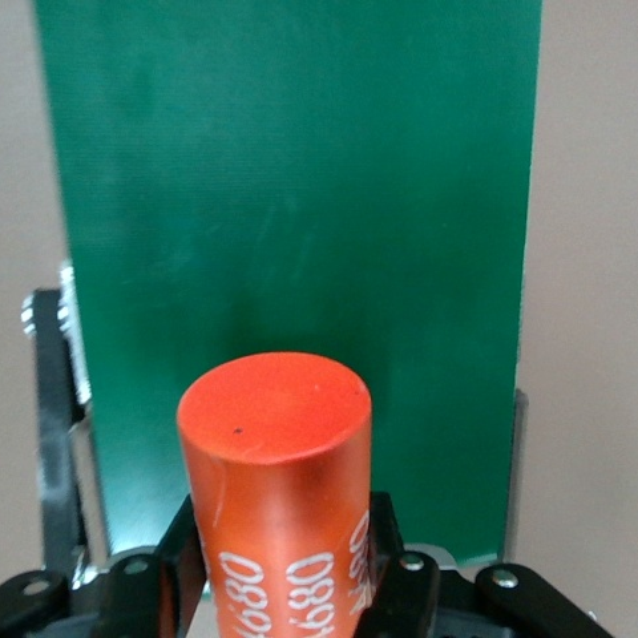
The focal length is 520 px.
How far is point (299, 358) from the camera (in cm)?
14.5
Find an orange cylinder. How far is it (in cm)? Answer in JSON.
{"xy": [274, 424], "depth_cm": 11.7}
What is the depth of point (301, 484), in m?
0.11
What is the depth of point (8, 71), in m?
0.20
